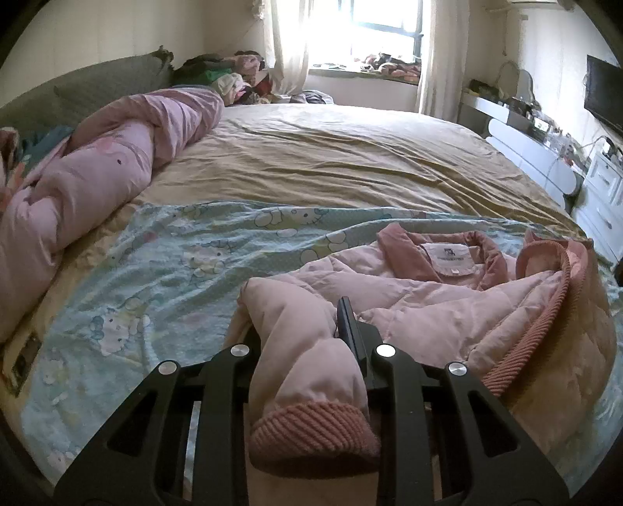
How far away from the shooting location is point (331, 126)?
92.7 centimetres

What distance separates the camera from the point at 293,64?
6.085 feet

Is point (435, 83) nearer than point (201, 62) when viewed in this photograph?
No

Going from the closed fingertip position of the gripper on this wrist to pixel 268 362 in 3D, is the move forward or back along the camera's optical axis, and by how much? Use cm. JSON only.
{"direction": "back", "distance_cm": 5.8}

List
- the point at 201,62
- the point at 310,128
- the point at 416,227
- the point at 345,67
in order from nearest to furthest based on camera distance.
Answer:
the point at 416,227 < the point at 310,128 < the point at 201,62 < the point at 345,67

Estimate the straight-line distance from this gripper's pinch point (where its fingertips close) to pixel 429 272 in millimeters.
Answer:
241

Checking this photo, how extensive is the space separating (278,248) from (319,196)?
7.12 inches

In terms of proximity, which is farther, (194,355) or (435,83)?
(435,83)

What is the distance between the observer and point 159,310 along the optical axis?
11.94 inches

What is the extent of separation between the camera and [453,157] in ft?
2.438

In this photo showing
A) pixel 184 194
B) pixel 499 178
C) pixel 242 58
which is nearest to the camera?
pixel 184 194

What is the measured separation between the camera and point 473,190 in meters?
0.553

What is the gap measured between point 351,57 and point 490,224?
2768mm

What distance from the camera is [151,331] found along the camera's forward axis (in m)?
0.276

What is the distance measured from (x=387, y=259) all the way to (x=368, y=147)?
0.550 metres

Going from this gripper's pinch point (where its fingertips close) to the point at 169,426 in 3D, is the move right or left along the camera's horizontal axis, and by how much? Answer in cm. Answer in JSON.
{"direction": "left", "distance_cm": 3.8}

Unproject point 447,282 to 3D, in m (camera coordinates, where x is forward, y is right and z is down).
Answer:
(0.319, 0.206, 0.051)

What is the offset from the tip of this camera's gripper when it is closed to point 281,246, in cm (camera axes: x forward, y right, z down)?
(26.5, -4.9, -3.8)

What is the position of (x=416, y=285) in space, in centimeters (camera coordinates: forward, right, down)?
(24.7, 11.7, 4.1)

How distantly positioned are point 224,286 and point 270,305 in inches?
10.57

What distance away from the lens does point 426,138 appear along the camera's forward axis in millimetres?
885

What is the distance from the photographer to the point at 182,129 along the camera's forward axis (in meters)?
0.678

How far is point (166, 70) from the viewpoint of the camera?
1167mm

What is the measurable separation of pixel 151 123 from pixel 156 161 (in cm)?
13.0

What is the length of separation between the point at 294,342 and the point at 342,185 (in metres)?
0.510

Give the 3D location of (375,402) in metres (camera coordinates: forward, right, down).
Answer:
(0.063, 0.021, 0.049)

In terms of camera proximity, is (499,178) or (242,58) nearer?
(499,178)
